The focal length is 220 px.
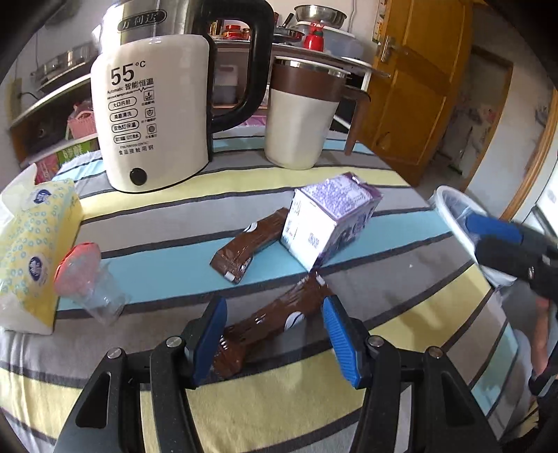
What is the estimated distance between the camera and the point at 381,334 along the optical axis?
0.419ft

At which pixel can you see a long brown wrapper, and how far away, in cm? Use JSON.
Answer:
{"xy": [275, 321], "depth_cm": 12.2}

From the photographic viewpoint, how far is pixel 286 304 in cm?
12.9

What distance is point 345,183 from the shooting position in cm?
14.3

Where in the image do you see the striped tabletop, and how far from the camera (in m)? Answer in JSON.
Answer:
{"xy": [401, 314], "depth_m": 0.140}

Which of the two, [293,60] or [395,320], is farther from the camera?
[293,60]

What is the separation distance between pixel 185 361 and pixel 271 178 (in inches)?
8.21

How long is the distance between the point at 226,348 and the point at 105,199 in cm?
21.0

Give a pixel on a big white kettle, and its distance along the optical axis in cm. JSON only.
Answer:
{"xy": [157, 115], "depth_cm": 14.6}

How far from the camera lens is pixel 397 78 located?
775 millimetres

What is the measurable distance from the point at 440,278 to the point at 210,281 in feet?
0.708

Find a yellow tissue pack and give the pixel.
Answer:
(35, 251)

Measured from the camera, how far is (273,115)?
213mm

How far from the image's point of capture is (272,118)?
219 millimetres

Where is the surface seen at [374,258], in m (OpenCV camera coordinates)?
(0.086, 0.013, 0.175)

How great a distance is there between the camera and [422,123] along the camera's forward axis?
101.9 centimetres

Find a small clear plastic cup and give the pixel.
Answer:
(87, 282)

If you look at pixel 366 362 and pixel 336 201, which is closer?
pixel 366 362

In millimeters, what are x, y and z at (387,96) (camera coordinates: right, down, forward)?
(622, -827, 867)

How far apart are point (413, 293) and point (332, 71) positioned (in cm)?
23.5

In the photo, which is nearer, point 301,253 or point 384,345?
point 384,345

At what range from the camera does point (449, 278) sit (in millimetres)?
172
